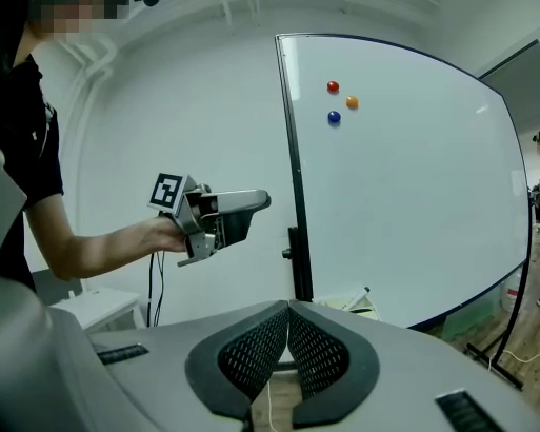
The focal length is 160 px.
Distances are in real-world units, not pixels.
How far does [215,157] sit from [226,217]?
833mm

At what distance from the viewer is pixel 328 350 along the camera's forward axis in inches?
2.35

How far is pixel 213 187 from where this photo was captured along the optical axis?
969 millimetres

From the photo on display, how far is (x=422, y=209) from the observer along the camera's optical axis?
274mm

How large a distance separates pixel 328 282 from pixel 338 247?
78 millimetres

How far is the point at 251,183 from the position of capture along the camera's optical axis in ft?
3.081

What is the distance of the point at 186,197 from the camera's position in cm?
23.7

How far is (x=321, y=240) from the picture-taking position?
0.992 feet

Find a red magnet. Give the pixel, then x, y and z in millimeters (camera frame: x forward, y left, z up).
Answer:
[333,87], at (298, -140, 305)

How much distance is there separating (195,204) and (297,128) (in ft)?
0.820

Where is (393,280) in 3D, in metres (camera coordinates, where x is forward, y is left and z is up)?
(0.282, -0.276, -0.149)

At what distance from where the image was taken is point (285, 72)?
0.311 m

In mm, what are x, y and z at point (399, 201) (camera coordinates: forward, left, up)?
(282, -283, 33)

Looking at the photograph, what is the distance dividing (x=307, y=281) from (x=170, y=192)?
0.302m

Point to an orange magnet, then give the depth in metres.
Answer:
(351,103), 0.293 metres

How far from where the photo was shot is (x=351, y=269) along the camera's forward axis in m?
0.295

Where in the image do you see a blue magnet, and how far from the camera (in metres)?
[333,116], 0.297 metres
